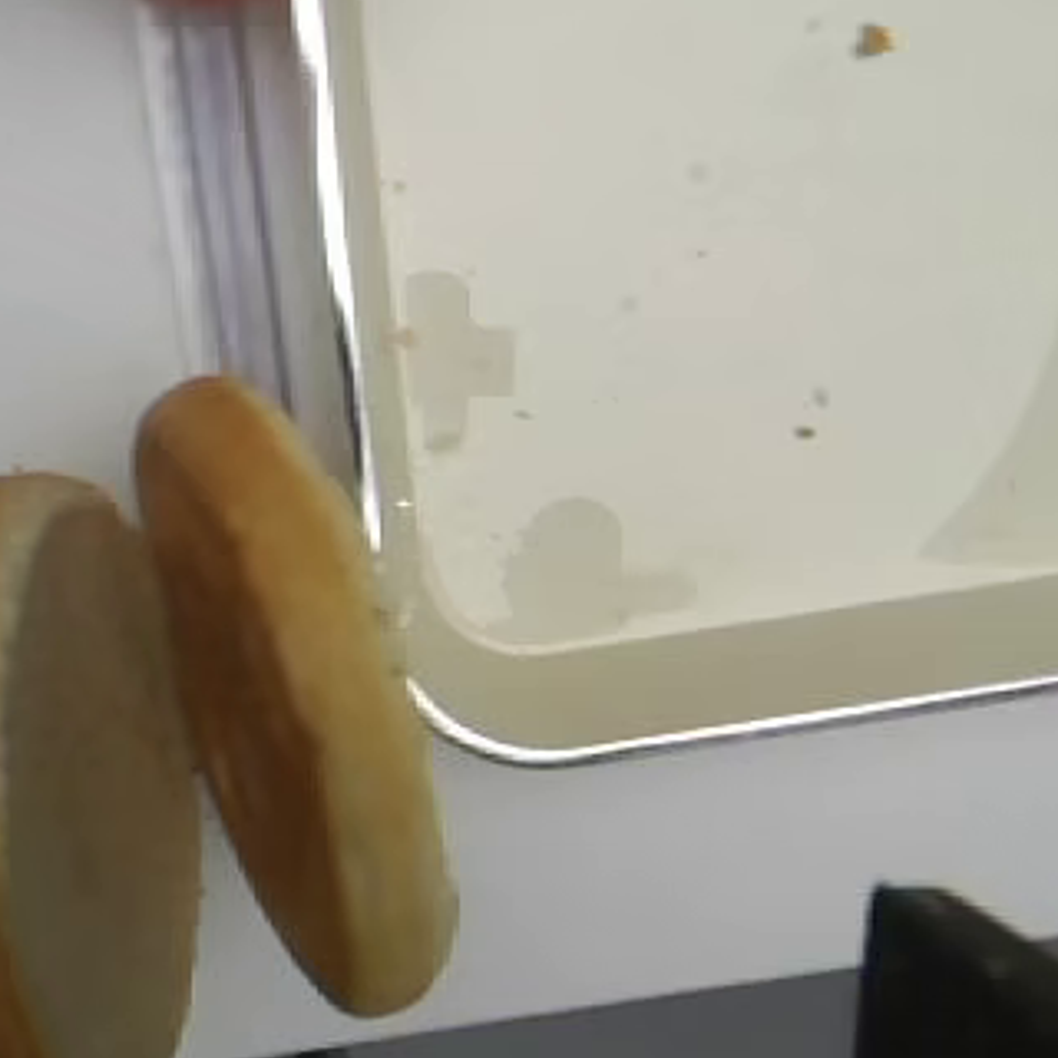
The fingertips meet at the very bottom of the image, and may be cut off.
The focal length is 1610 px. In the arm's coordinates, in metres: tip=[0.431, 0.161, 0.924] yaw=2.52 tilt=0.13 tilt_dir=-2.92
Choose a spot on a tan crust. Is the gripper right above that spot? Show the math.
Tan crust: pixel (302, 715)
Spot straight below the gripper: (282, 724)
Gap right in the image ≈ 0.002 m
Gap up in the image ≈ 0.002 m
Image right, in the arm's axes = (cos(yaw), sin(yaw)) = (cos(2.52), sin(2.52)) = (-0.813, 0.582)
Image up, in the arm's axes = (-sin(yaw), cos(yaw)) = (-0.582, -0.813)
Move = gap right · image right + gap up · image up = 0.002 · (-0.813, 0.582) + 0.002 · (-0.582, -0.813) = (-0.003, 0.000) m
Goal = tip + move = (0.431, 0.161) + (-0.003, 0.000) = (0.428, 0.161) m
Length of the move = √((-0.003)² + 0.000²) = 0.003 m
Lined up (within 0.02 m)? 0.003 < 0.02, so yes
